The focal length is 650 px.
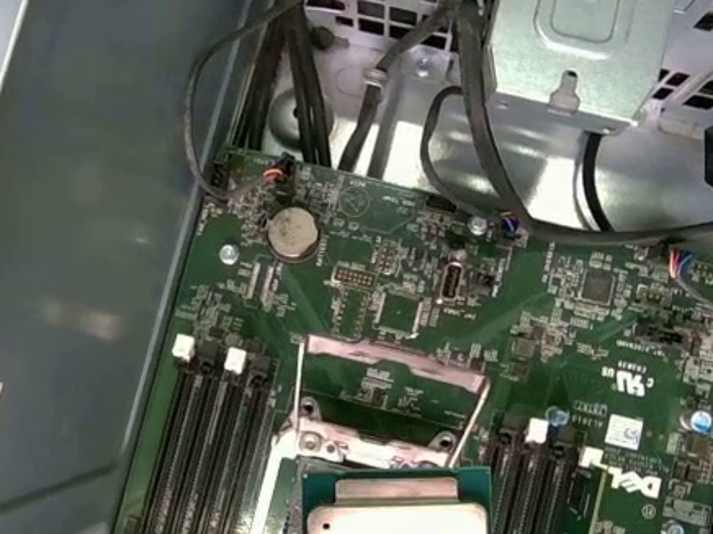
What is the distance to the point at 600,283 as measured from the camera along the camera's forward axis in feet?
0.841

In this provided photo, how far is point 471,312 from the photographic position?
0.257 m

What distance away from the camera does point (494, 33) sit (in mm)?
186

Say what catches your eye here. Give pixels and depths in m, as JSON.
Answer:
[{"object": "silvery cpu cover", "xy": [391, 350], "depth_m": 0.251}]

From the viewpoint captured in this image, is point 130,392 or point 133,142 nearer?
point 133,142

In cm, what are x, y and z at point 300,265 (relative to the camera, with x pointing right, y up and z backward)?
(-2.3, 0.0, -26.2)

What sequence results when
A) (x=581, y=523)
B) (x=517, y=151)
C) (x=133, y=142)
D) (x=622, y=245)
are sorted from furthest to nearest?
(x=517, y=151) → (x=622, y=245) → (x=581, y=523) → (x=133, y=142)

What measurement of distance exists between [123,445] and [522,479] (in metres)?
0.154

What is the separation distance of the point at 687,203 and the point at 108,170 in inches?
9.00

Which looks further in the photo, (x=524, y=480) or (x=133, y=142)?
(x=524, y=480)

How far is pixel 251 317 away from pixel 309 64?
11.1 centimetres

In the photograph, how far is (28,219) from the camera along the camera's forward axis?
14.9 centimetres

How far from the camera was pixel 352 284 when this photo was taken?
10.25 inches

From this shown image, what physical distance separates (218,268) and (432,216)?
89 mm

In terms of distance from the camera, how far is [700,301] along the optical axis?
243 mm

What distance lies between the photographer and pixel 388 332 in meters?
0.257

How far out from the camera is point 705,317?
253 mm

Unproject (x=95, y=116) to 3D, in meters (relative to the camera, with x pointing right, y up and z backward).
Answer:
(-0.067, 0.039, -0.170)
